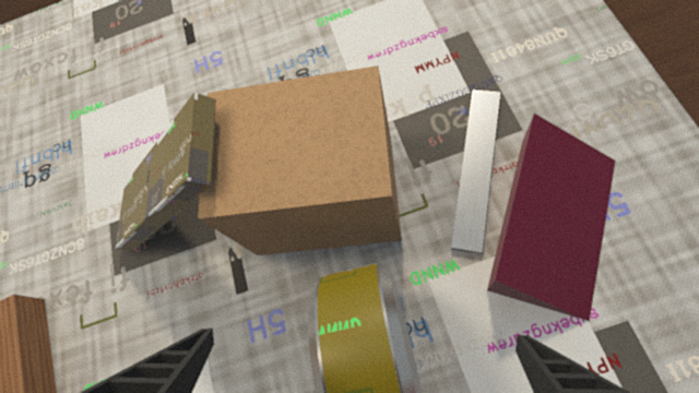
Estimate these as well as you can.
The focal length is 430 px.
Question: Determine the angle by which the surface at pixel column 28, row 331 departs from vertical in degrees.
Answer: 0 degrees

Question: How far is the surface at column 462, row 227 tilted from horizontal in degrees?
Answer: 0 degrees

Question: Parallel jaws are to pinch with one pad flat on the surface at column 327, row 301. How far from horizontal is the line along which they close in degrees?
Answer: 54 degrees

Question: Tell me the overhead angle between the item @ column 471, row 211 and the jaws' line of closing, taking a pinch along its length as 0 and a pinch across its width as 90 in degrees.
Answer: 79 degrees

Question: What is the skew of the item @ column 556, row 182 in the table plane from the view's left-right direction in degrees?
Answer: 71 degrees

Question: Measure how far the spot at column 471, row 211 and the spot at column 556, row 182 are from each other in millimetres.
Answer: 46 millimeters

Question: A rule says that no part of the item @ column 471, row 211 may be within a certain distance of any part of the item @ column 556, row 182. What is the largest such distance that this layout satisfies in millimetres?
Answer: 7 millimeters

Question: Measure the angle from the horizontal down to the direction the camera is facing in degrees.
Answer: 67 degrees

